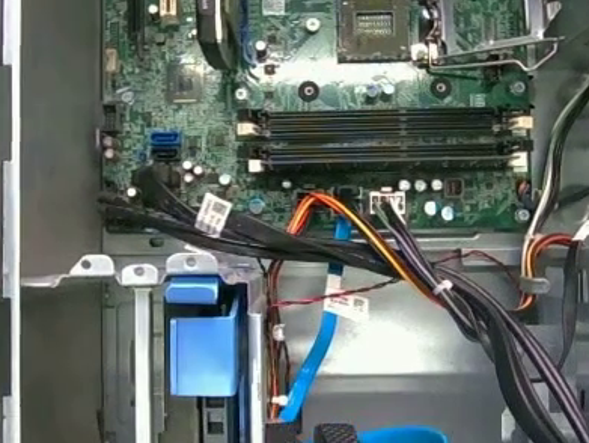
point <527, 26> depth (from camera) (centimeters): 33
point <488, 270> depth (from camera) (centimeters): 35
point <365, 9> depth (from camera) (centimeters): 34
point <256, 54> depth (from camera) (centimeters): 34
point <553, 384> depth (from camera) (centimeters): 25
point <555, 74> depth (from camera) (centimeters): 35
